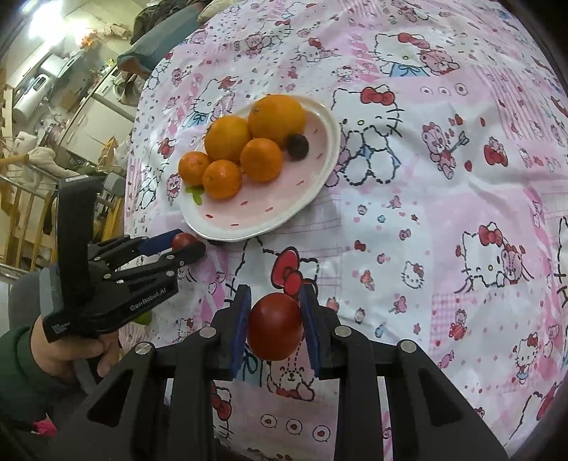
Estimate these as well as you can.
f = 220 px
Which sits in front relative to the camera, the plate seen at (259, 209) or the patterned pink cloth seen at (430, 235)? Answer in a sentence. Weighing the plate seen at (259, 209) against the patterned pink cloth seen at (430, 235) for camera distance, the nearer is the patterned pink cloth.
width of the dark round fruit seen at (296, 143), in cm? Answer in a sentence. The real-world width of the dark round fruit seen at (296, 143) is close to 2.3 cm.
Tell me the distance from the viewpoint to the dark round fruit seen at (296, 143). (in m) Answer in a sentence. The dark round fruit seen at (296, 143) lies at roughly 0.204 m from the camera.
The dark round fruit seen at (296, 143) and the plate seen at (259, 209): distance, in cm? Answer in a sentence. The dark round fruit seen at (296, 143) and the plate seen at (259, 209) are 7.7 cm apart.
